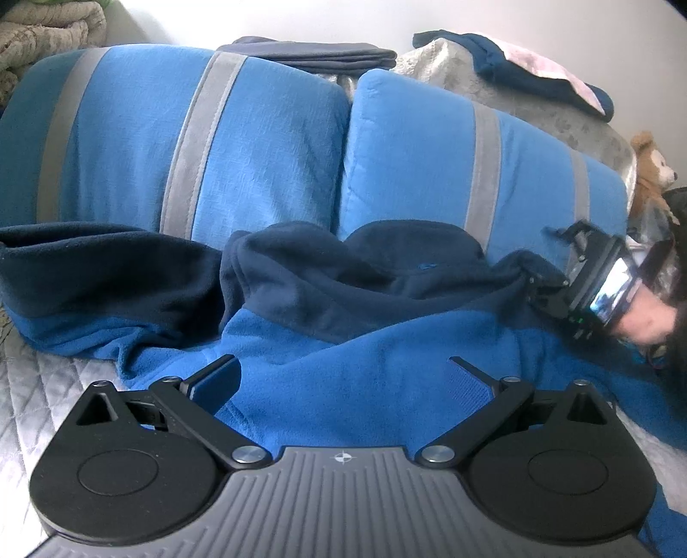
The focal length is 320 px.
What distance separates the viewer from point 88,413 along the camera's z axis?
0.211ft

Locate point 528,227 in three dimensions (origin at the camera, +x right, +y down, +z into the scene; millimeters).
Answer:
(275, -85, 408)

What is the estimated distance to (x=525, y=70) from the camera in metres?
0.388

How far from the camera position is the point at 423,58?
1.438 feet

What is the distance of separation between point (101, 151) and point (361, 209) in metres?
0.344

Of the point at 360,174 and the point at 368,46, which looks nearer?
the point at 360,174

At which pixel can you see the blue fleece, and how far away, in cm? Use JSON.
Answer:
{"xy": [365, 378], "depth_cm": 22.0}

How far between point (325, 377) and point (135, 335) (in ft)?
0.567

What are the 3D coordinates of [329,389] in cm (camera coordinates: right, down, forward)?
(-0.9, 7.1, 20.7)

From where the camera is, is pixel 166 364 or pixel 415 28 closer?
pixel 166 364

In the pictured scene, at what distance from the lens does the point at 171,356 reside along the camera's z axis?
0.780 feet

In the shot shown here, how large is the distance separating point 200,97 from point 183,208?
142 mm

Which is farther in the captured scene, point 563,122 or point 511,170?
point 563,122

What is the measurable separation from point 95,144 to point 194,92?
14.1cm

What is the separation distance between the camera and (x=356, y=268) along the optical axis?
0.343 metres

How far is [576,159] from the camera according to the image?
410mm

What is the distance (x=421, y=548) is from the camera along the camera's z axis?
0.035 meters

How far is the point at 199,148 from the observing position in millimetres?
321
